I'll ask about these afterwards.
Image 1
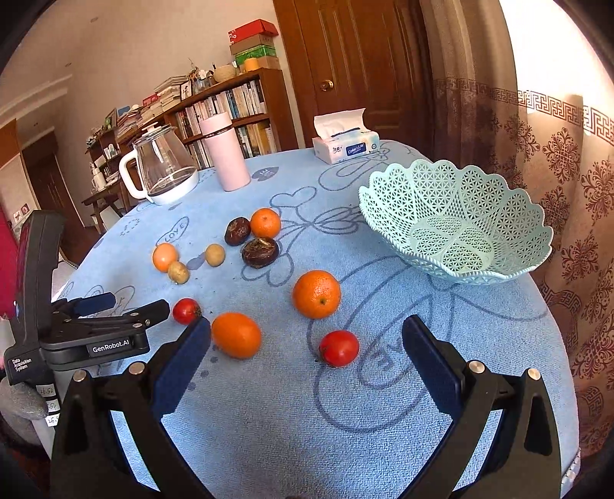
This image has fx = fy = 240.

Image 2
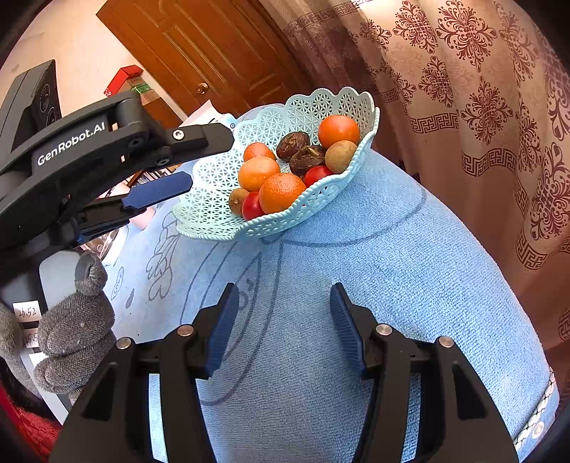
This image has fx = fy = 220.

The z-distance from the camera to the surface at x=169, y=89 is 1004 millimetres.
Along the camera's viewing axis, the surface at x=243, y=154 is 242 millimetres out.
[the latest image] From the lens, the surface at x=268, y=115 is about 258 millimetres away.
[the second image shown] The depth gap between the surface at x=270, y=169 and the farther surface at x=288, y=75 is 812 millimetres.
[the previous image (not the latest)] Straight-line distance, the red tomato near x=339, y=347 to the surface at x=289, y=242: 161 millimetres.
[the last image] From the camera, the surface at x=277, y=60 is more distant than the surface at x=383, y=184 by 799 millimetres.
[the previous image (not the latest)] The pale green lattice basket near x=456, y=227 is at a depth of 239 millimetres.
